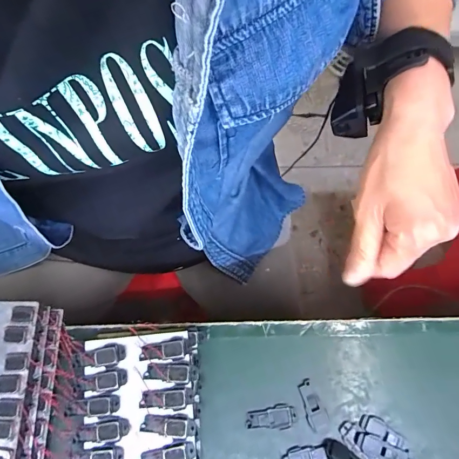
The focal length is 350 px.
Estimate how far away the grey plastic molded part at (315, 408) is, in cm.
28.2
